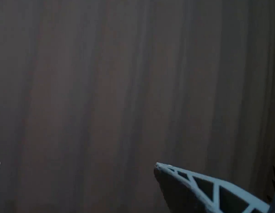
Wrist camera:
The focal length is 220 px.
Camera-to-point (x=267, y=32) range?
51.4 in

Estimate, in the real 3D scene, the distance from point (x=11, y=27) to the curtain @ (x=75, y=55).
10.3 in

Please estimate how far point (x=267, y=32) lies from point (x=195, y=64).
22.7 in

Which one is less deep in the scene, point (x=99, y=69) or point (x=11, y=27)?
Point (x=11, y=27)

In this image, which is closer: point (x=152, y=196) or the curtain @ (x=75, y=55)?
The curtain @ (x=75, y=55)

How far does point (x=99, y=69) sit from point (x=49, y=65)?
7.9 in

